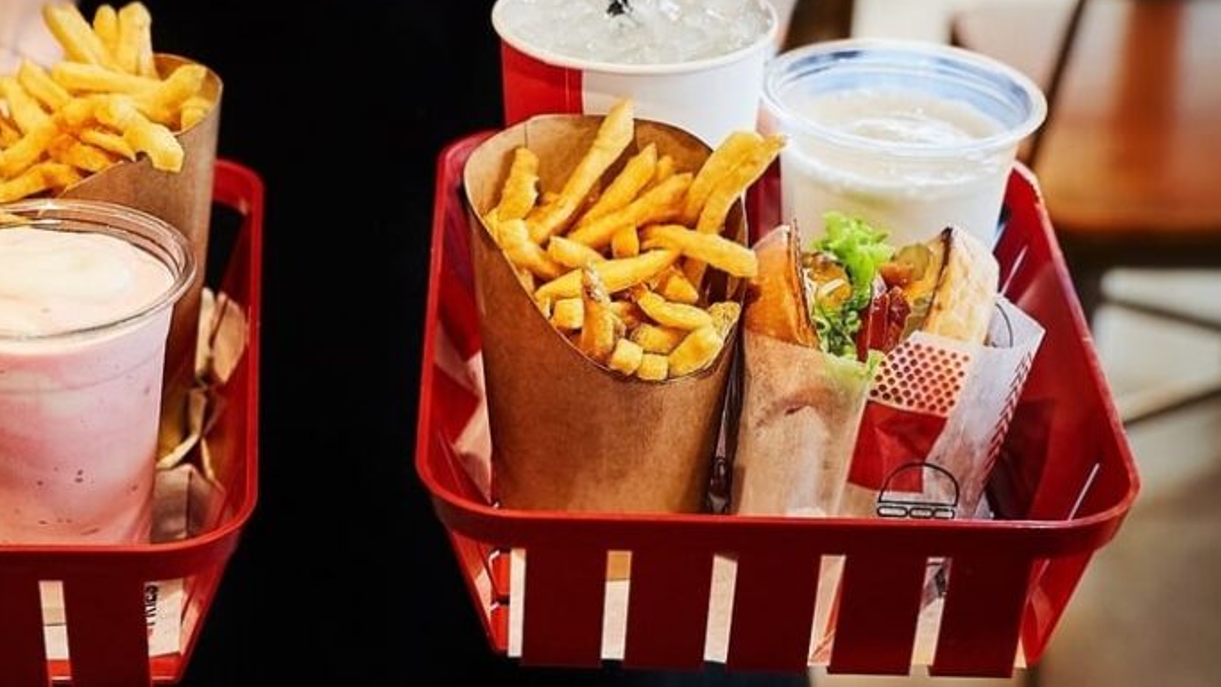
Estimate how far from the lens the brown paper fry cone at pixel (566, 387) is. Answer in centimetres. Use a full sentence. The distance from the camera to the brown paper fry cone at pixel (566, 387) is 91.7 cm.
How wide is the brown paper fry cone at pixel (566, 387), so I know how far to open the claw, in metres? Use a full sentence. Side to side, the width of the brown paper fry cone at pixel (566, 387) is about 0.080 m.
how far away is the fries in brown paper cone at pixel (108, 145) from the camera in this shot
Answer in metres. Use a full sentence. In camera coordinates, the fries in brown paper cone at pixel (108, 145) has a depth of 0.981 m.
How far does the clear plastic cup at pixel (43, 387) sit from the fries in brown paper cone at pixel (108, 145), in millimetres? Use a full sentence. A straight line from the fries in brown paper cone at pixel (108, 145) to the clear plastic cup at pixel (43, 387) would be 100 mm long.
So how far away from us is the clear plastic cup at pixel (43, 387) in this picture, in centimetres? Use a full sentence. The distance between the lens and the clear plastic cup at pixel (43, 387) is 91.6 cm.
